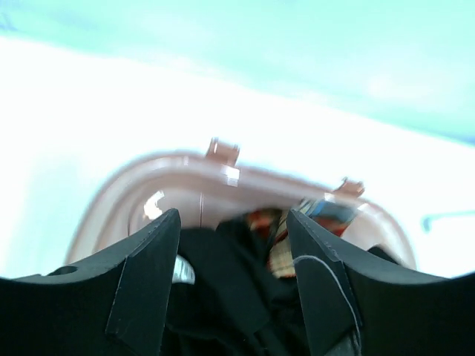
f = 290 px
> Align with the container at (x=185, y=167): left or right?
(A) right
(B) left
(B)
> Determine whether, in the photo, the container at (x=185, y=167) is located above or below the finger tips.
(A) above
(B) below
(A)
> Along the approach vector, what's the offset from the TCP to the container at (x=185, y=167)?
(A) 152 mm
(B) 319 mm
(A)
